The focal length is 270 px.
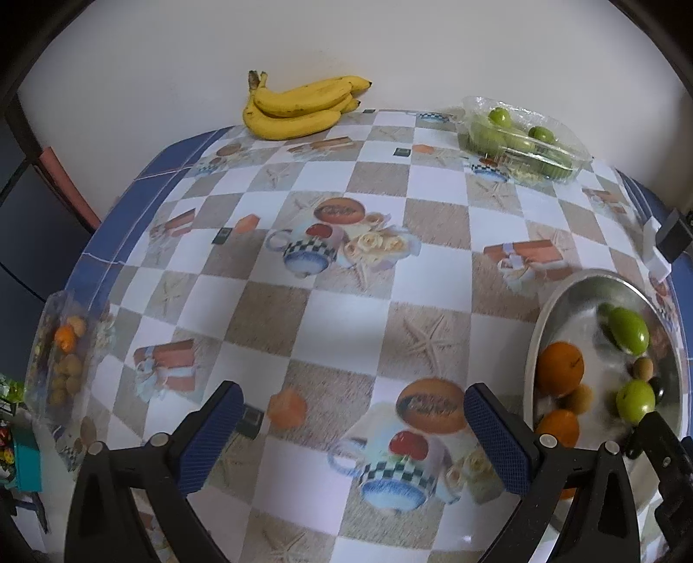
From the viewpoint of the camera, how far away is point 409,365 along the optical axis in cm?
18.5

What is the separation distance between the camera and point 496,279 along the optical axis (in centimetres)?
20.6

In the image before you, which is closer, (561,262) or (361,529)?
(361,529)

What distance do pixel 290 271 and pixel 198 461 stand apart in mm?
190

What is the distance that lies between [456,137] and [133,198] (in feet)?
2.04

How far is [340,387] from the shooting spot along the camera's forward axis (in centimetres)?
18.4

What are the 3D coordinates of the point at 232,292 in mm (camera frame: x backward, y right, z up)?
(-234, -112, 12)

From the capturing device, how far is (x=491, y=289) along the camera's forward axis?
202 millimetres

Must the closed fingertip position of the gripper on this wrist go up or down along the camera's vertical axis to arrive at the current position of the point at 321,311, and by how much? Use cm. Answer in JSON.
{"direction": "up", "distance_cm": 3.0}

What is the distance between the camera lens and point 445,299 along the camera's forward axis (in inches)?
8.04

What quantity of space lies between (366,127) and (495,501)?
18.87 inches

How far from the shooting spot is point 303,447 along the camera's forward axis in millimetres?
166

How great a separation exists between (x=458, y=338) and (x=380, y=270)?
86 millimetres

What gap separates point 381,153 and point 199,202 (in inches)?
10.21

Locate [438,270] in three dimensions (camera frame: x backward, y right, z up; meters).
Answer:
(-0.217, 0.075, 0.030)

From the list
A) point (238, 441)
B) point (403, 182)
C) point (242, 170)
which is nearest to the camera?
point (238, 441)

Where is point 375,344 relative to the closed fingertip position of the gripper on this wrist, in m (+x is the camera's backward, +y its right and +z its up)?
(-0.065, 0.018, 0.005)

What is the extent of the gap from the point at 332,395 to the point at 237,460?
93 millimetres

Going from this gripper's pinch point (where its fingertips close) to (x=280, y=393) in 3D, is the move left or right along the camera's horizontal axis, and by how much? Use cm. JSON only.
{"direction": "left", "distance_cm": 5.3}

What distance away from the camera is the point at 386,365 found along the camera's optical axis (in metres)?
0.19

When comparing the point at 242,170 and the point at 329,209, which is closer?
the point at 329,209

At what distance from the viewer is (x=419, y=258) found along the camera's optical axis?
224mm

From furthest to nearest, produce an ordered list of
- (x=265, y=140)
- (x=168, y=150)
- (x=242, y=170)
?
1. (x=168, y=150)
2. (x=265, y=140)
3. (x=242, y=170)

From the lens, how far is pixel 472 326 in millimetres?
192

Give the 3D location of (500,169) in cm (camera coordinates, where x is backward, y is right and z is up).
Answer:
(-27.2, 19.2, 17.4)

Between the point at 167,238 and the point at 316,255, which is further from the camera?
the point at 167,238

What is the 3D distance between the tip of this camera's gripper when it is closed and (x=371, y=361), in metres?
0.06
